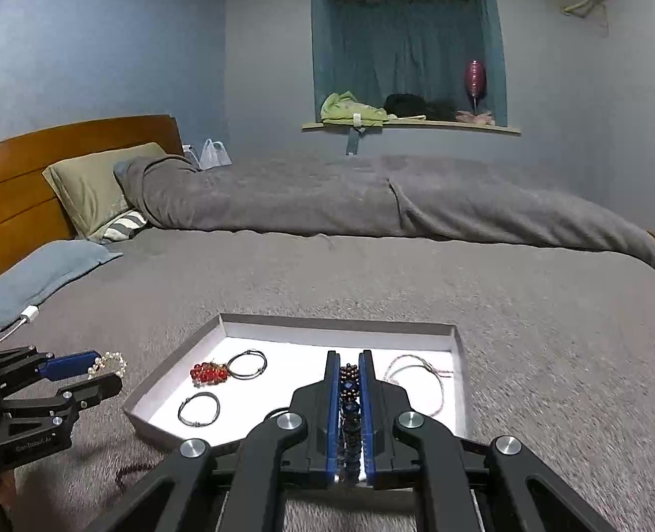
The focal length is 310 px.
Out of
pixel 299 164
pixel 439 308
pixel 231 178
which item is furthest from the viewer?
pixel 299 164

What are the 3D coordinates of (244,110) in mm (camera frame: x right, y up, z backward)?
(-689, 1273, -2255)

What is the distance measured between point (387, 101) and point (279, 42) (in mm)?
1004

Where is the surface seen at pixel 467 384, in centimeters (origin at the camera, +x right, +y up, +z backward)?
(11.4, -9.6, -22.1)

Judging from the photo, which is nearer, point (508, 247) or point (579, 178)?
point (508, 247)

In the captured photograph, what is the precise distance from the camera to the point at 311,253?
660 millimetres

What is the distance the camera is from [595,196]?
1.691m

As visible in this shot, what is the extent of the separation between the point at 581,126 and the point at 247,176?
233.1 centimetres

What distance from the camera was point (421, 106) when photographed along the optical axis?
2.031 meters

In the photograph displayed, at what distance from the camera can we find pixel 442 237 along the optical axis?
0.669 meters

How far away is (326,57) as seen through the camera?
6.832ft

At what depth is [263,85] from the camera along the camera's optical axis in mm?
2140

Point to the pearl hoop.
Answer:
(108, 358)

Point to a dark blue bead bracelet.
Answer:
[350, 412]

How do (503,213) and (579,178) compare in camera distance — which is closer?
(503,213)

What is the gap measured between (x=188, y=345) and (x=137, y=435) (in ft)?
0.408

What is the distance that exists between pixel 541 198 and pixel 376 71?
94.09 inches

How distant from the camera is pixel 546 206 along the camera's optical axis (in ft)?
1.936

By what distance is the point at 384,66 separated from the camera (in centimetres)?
235.5
